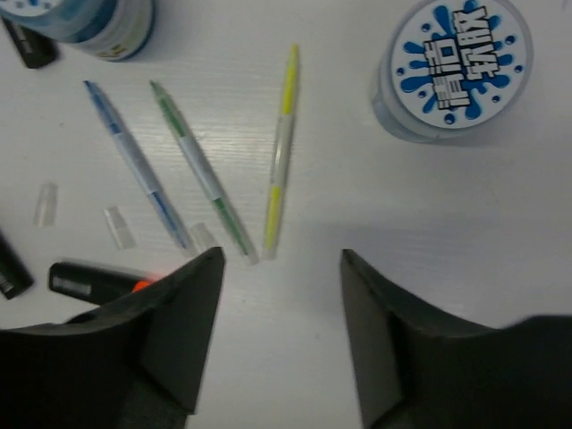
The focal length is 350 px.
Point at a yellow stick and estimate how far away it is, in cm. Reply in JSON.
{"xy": [280, 147], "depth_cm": 23.8}
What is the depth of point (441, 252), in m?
0.236
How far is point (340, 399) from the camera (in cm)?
26.1
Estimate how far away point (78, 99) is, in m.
0.253
